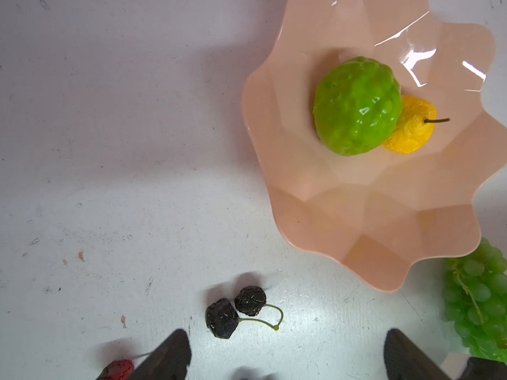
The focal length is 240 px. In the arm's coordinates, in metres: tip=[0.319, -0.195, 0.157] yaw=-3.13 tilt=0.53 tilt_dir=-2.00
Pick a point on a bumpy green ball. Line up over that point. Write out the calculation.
Bumpy green ball: pixel (358, 101)
Going straight down, the gripper lands at: (246, 266)
Error right in the picture: about 0.079 m
Error up in the picture: about 0.130 m
Picture right, in the arm's axes = (cos(yaw), sin(yaw)) = (cos(-3.13), sin(-3.13)) = (-1.000, -0.012)
Picture up, in the arm's axes = (-sin(yaw), cos(yaw)) = (0.012, -1.000)
Move = error right * picture right + error up * picture up = 0.079 * (-1.000, -0.012) + 0.130 * (0.012, -1.000) = (-0.077, -0.131) m
Goal = tip + move = (0.319, -0.195) + (-0.077, -0.131) = (0.242, -0.326) m
Length of the move = sqrt((-0.077)^2 + (-0.131)^2) = 0.152 m
Lined up before the move (within 0.02 m)? 0.152 >= 0.02, so no
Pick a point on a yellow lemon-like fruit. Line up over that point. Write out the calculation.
Yellow lemon-like fruit: pixel (413, 132)
Going straight down, the gripper lands at: (246, 266)
Error right in the picture: about 0.142 m
Error up in the picture: about 0.117 m
Picture right, in the arm's axes = (cos(yaw), sin(yaw)) = (cos(-3.13), sin(-3.13)) = (-1.000, -0.012)
Picture up, in the arm's axes = (-sin(yaw), cos(yaw)) = (0.012, -1.000)
Move = error right * picture right + error up * picture up = 0.142 * (-1.000, -0.012) + 0.117 * (0.012, -1.000) = (-0.141, -0.119) m
Goal = tip + move = (0.319, -0.195) + (-0.141, -0.119) = (0.178, -0.314) m
Length of the move = sqrt((-0.141)^2 + (-0.119)^2) = 0.185 m
Lined up before the move (within 0.02 m)? 0.185 >= 0.02, so no
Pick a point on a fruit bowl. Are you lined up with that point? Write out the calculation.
Fruit bowl: pixel (377, 209)
Going straight down, the gripper lands at: (246, 266)
Error right in the picture: about 0.136 m
Error up in the picture: about 0.053 m
Picture right, in the arm's axes = (cos(yaw), sin(yaw)) = (cos(-3.13), sin(-3.13)) = (-1.000, -0.012)
Picture up, in the arm's axes = (-sin(yaw), cos(yaw)) = (0.012, -1.000)
Move = error right * picture right + error up * picture up = 0.136 * (-1.000, -0.012) + 0.053 * (0.012, -1.000) = (-0.135, -0.055) m
Goal = tip + move = (0.319, -0.195) + (-0.135, -0.055) = (0.184, -0.250) m
Length of the move = sqrt((-0.135)^2 + (-0.055)^2) = 0.146 m
Lined up (within 0.02 m)? 0.146 >= 0.02, so no
